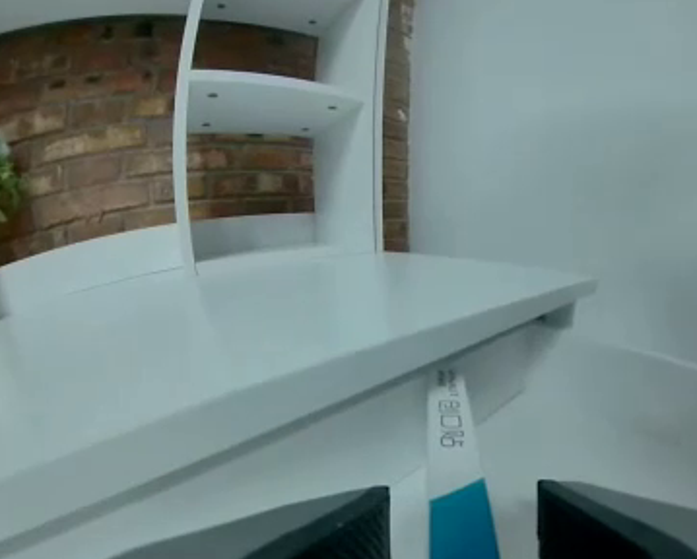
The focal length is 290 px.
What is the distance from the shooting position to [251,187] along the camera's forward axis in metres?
0.72

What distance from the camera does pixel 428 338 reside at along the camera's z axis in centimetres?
11.4

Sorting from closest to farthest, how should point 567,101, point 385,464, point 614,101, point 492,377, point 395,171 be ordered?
1. point 385,464
2. point 492,377
3. point 614,101
4. point 567,101
5. point 395,171

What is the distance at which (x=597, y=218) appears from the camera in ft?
1.46

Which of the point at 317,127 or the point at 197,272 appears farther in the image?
the point at 317,127

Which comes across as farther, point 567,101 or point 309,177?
point 309,177

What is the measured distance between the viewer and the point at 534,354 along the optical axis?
0.25 metres

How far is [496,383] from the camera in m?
0.23

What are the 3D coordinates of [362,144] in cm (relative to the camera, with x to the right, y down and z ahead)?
(1.4, -22.8, 50.4)

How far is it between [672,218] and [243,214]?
0.87 meters

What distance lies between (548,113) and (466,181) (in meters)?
0.26

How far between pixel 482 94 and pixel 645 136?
0.41m

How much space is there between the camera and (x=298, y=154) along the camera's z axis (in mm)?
756

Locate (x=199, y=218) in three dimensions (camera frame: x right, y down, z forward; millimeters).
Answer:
(-328, -138, 671)

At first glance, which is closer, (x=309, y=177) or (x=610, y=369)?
(x=610, y=369)

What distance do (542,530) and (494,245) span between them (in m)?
0.71

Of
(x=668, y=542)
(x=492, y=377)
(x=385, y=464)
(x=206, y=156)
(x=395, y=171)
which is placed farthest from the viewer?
(x=395, y=171)

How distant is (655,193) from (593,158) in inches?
5.60

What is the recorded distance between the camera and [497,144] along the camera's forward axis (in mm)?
634

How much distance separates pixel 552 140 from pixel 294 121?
51.1 cm

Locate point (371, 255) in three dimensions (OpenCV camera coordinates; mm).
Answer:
(36, -39, 484)

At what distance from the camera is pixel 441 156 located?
0.79 metres

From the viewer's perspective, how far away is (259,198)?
2.389ft
